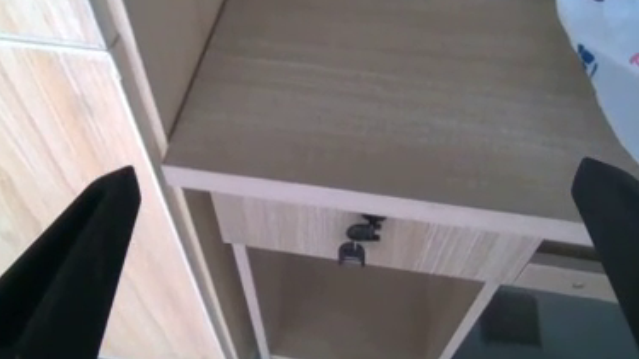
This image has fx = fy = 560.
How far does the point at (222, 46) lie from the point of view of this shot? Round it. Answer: It's about 21 inches away.
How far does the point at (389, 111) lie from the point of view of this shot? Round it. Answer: It's about 19 inches away.
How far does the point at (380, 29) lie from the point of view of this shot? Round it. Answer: It's about 22 inches away.
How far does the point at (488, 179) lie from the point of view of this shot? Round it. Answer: It's about 18 inches away.
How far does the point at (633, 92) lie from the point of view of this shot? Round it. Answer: It's about 16 inches away.
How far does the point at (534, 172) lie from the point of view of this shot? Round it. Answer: It's about 18 inches away.
